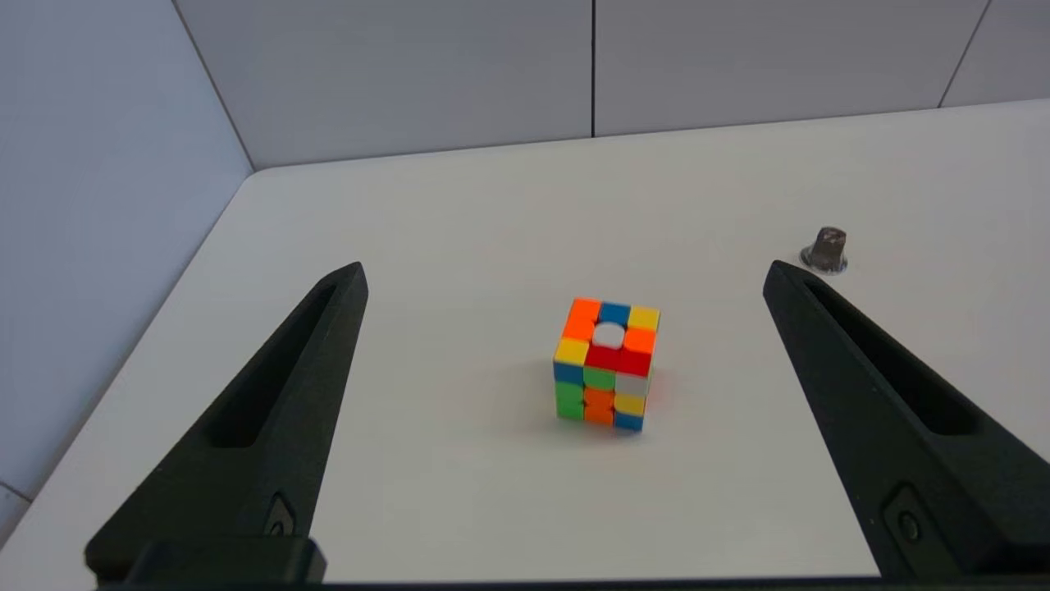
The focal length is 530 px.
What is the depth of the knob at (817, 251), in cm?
40.4
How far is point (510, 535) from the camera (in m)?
0.296
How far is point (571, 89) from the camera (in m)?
0.585
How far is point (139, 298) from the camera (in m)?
0.443
